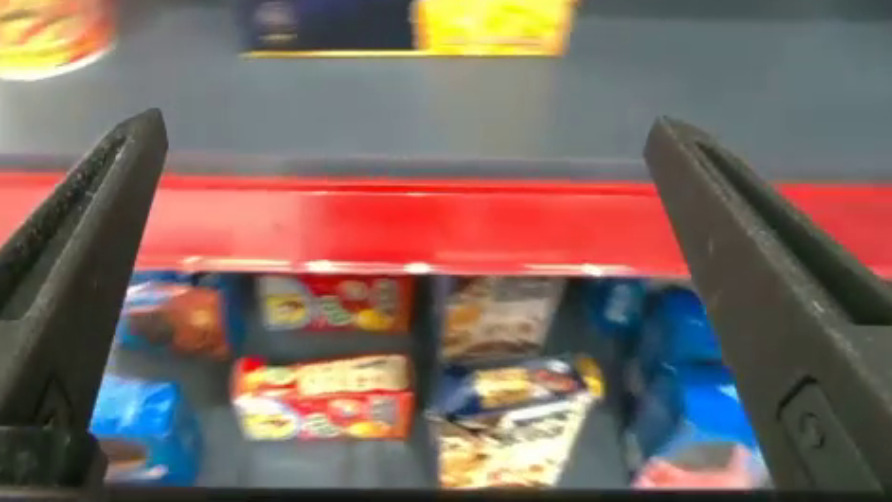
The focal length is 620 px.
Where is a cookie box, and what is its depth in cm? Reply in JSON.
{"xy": [334, 398], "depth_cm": 52.5}
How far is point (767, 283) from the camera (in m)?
0.09
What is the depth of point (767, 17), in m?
0.34
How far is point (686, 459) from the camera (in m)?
0.49
